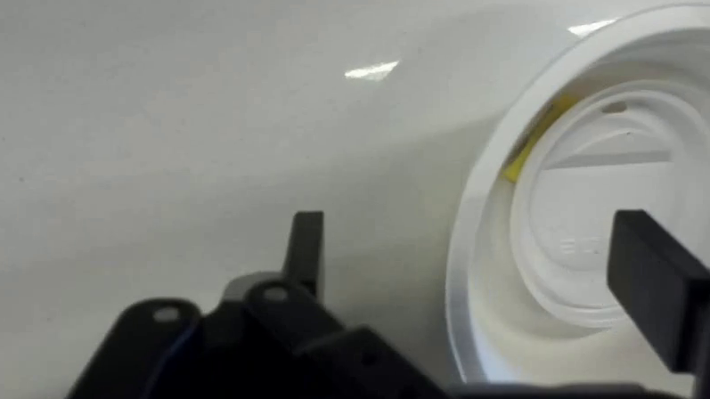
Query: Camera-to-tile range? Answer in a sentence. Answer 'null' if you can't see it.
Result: null
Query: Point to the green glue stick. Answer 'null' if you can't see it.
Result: null
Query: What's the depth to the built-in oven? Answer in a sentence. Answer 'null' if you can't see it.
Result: null
